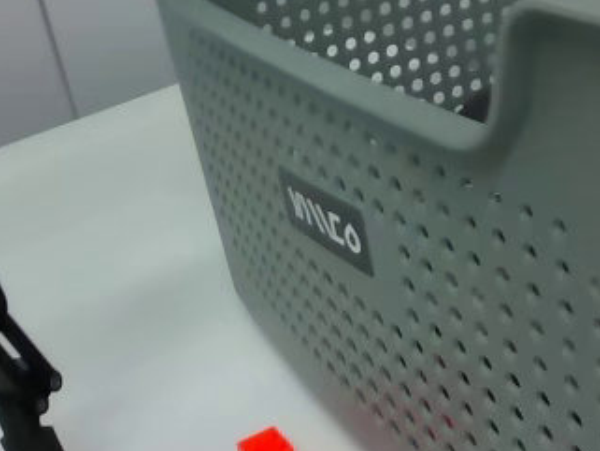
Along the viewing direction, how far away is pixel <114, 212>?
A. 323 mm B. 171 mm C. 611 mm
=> C. 611 mm
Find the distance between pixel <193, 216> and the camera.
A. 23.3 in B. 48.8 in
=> A. 23.3 in
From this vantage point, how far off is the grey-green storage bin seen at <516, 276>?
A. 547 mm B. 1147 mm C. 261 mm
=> C. 261 mm
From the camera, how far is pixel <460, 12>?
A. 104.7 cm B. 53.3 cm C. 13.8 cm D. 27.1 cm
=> B. 53.3 cm
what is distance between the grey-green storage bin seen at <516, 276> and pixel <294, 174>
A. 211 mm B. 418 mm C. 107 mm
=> C. 107 mm
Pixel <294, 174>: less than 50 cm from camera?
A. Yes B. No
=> A. Yes
